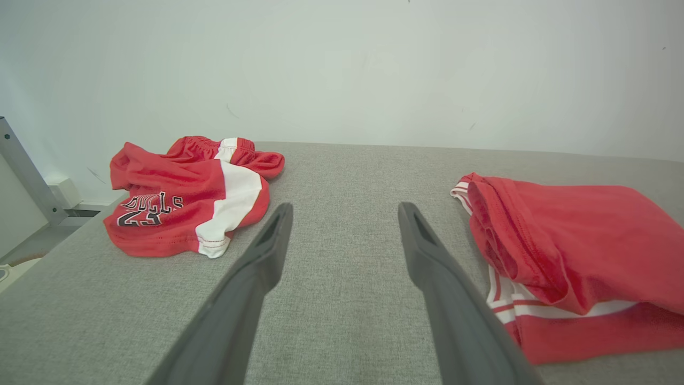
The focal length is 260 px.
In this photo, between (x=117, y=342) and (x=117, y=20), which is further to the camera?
(x=117, y=20)

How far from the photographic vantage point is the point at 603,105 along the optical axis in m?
0.571

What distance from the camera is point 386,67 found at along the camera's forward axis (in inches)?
22.04

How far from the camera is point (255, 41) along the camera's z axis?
1.792 ft

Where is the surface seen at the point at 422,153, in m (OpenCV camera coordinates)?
(0.141, -0.088, 0.447)

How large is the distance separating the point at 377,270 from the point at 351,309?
0.042 metres

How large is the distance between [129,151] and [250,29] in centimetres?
39.5

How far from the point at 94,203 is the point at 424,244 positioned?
106.9cm

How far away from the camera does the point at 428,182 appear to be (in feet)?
1.123

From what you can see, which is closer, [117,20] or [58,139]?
[117,20]

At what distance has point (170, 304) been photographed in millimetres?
207

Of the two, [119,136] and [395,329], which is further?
[119,136]

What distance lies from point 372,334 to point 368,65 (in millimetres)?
547

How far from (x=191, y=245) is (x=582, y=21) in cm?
79.4

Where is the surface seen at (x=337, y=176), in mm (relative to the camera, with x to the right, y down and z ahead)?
(-6, -37, 356)

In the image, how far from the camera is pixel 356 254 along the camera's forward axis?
241 millimetres

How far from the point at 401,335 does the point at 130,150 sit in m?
0.347

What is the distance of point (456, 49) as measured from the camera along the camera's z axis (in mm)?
535

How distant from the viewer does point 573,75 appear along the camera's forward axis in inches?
21.43

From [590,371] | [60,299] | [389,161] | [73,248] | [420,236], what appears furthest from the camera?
[389,161]

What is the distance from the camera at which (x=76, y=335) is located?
0.187m

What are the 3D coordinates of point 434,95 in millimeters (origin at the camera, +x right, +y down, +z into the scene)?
(211, -247, 585)

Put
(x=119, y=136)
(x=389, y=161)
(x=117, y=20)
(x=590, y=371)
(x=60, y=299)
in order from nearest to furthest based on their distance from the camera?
(x=590, y=371) → (x=60, y=299) → (x=389, y=161) → (x=117, y=20) → (x=119, y=136)
